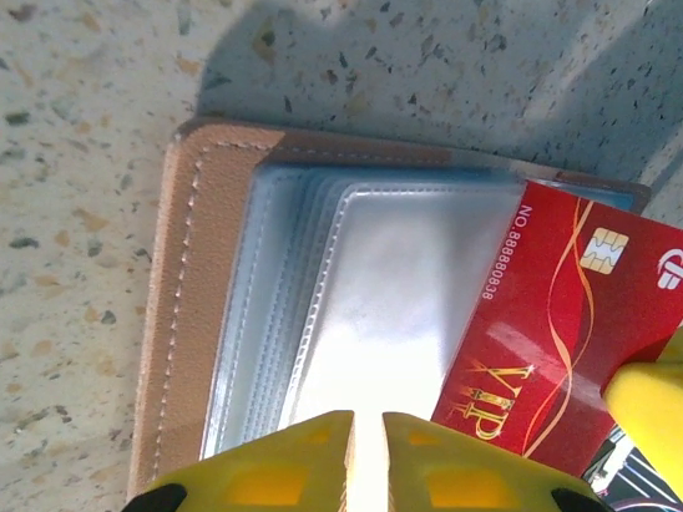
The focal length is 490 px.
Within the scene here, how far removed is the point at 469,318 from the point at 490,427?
0.120ft

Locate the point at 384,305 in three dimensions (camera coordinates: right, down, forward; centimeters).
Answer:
(0.8, 1.0, 9.4)

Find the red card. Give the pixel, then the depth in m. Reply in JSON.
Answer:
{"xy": [561, 322], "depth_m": 0.120}

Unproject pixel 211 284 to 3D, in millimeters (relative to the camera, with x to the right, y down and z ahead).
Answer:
(-21, 5, 78)

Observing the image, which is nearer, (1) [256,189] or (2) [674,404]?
(1) [256,189]

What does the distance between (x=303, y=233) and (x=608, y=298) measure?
84 mm

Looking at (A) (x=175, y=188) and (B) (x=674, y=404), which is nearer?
(A) (x=175, y=188)

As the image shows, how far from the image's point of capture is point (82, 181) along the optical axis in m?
0.063

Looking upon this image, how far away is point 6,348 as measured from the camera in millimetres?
68

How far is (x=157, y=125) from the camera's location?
66 mm

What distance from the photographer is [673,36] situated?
0.475 ft

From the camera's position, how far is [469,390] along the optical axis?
128 millimetres

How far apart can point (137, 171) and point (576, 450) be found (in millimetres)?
136

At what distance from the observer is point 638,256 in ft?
0.367

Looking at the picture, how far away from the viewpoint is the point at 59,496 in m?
0.086

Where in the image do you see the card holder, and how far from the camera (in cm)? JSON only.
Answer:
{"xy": [201, 322], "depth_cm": 8.0}

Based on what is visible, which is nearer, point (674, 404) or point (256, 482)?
point (256, 482)

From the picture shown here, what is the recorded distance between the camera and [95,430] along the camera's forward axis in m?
0.084

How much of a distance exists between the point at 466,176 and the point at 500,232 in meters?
0.018
